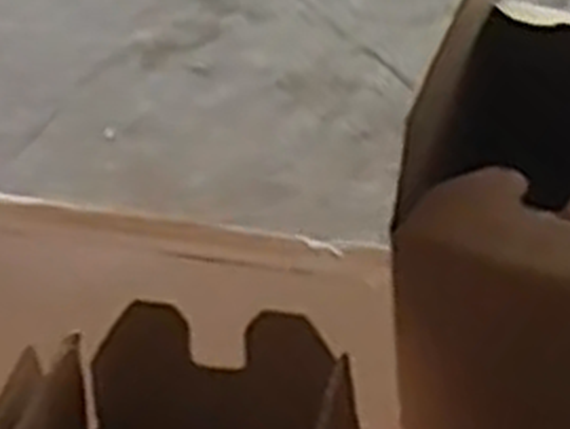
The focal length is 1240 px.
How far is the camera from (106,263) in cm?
90.5

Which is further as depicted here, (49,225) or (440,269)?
(49,225)

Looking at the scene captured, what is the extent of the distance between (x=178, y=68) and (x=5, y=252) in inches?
73.30

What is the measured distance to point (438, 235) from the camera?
20.36 inches

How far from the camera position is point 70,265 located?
914 millimetres

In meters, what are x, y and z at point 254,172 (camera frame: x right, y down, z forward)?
(-0.061, -0.084, 2.483)

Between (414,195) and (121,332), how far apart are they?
5.91 inches

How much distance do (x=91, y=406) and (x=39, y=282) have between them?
33.7 cm

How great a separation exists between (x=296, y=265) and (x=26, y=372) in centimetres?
39.2

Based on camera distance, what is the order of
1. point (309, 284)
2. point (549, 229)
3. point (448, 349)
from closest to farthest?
point (549, 229)
point (448, 349)
point (309, 284)

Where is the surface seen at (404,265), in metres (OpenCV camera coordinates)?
(0.051, 0.022, 0.531)

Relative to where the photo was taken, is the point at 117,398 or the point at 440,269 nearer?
the point at 440,269

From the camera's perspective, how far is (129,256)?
900 mm

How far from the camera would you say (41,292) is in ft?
2.993

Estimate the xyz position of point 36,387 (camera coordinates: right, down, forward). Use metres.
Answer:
(-0.102, 0.071, 0.514)

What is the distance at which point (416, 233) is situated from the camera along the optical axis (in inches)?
20.57

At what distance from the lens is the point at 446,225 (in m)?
0.516

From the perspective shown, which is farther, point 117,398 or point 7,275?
point 7,275

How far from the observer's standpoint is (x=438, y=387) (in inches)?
22.57

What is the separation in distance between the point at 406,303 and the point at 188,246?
1.215 feet

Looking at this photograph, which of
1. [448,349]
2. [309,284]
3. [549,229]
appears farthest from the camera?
[309,284]

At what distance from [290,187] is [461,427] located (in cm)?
155.2

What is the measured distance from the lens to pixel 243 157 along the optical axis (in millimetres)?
2485
